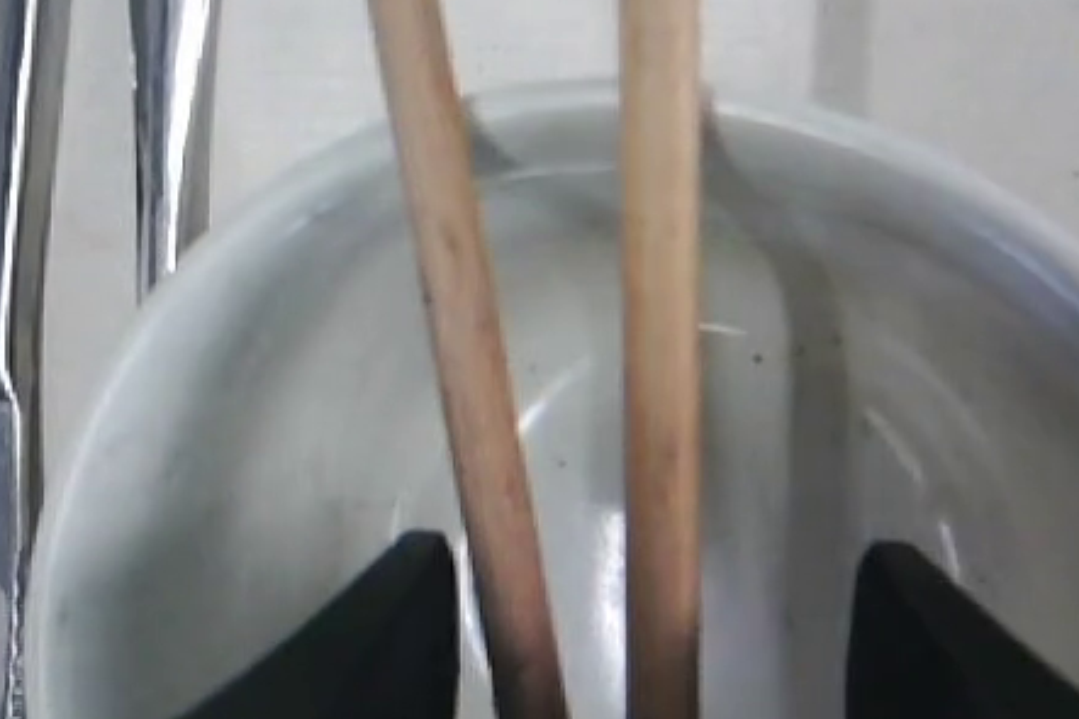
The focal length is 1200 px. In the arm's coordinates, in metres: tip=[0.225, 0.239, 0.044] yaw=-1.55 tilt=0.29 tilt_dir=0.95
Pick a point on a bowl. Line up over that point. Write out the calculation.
Bowl: at (1016, 420)
Spot straight below the gripper: (710, 506)
Error right in the picture ≈ 0.037 m
Error up in the picture ≈ 0.019 m
Picture right, in the arm's axes = (cos(yaw), sin(yaw)) = (cos(-1.55), sin(-1.55)) = (0.021, -1.000)
Picture up, in the arm's axes = (-sin(yaw), cos(yaw)) = (1.000, 0.021)
Move = error right * picture right + error up * picture up = 0.037 * (0.021, -1.000) + 0.019 * (1.000, 0.021) = (0.020, -0.037) m
New position = tip + move = (0.225, 0.239) + (0.020, -0.037) = (0.245, 0.202) m
Length of the move = sqrt(0.020^2 + (-0.037)^2) = 0.042 m
Lined up before the move (within 0.02 m)? 0.042 >= 0.02, so no
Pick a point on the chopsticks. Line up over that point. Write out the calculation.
Chopsticks: at (663, 274)
Spot straight below the gripper: (710, 506)
Error right in the picture ≈ 0.002 m
Error up in the picture ≈ 0.040 m
Picture right, in the arm's axes = (cos(yaw), sin(yaw)) = (cos(-1.55), sin(-1.55)) = (0.021, -1.000)
Picture up, in the arm's axes = (-sin(yaw), cos(yaw)) = (1.000, 0.021)
Move = error right * picture right + error up * picture up = 0.002 * (0.021, -1.000) + 0.040 * (1.000, 0.021) = (0.040, -0.001) m
New position = tip + move = (0.225, 0.239) + (0.040, -0.001) = (0.265, 0.238) m
Length of the move = sqrt(0.040^2 + (-0.001)^2) = 0.040 m
Lined up before the move (within 0.02 m)? 0.040 >= 0.02, so no
